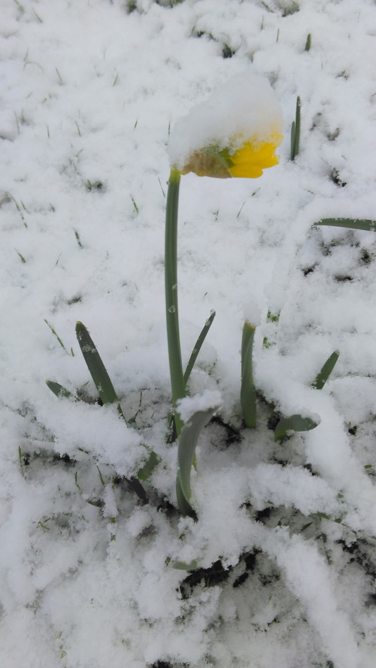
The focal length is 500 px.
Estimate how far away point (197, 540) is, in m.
0.395
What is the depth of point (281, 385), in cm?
45.5
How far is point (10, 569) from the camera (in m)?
0.420
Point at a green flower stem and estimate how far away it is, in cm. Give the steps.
Location: (174, 294)
Opposite edges: (171, 170), (178, 434)
Span in the image = √((178 − 171)² + (434 − 170)²) = 264 px
Real span ≈ 16.2 cm
Distance from the camera = focal length × real span / span in the image = 500 × 16.2 / 264 = 30.7 cm
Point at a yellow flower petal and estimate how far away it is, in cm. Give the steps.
Location: (254, 158)
Opposite edges: (230, 173), (281, 140)
Span in the image = √((281 − 230)² + (173 − 140)²) = 61 px
Real span ≈ 3.2 cm
Distance from the camera = focal length × real span / span in the image = 500 × 3.2 / 61 = 26.2 cm
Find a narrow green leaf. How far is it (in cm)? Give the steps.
Location: (189, 455)
Opposite edges: (180, 511), (198, 410)
Span in the image = √((198 − 180)² + (511 − 410)²) = 103 px
Real span ≈ 6.4 cm
Distance from the camera = focal length × real span / span in the image = 500 × 6.4 / 103 = 31.1 cm
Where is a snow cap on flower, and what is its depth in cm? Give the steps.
Location: (230, 131)
Opposite edges: (173, 167), (277, 100)
Span in the image = √((277 − 173)² + (167 − 100)²) = 124 px
Real span ≈ 6.5 cm
Distance from the camera = focal length × real span / span in the image = 500 × 6.5 / 124 = 26.2 cm
